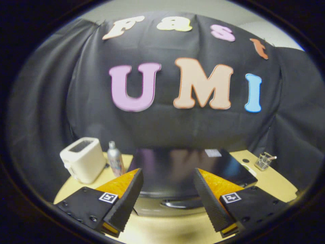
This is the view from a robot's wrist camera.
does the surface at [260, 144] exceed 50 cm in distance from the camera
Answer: yes
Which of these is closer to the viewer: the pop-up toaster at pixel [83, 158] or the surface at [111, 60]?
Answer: The nearer one is the pop-up toaster at pixel [83, 158].
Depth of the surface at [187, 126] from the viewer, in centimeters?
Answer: Its depth is about 60.1 cm.
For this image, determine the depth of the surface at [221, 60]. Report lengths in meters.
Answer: The surface at [221, 60] sits about 0.486 m away.
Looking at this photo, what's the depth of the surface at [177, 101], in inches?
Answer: Around 22.2 in.
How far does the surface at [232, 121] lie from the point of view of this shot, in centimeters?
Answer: 58.2 cm, roughly.
